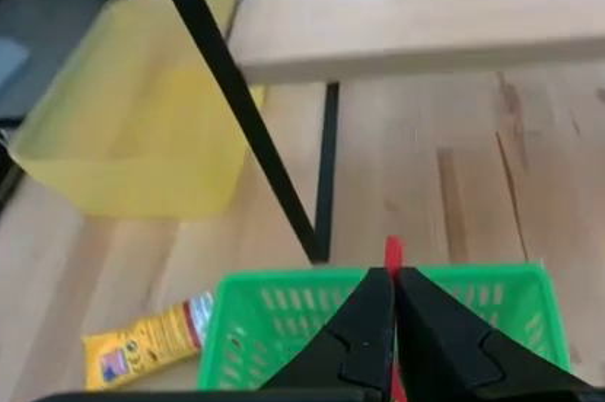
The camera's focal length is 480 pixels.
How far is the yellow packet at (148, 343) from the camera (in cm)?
25.4
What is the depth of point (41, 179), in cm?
29.2
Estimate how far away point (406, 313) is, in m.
0.09
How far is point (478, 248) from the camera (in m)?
0.29
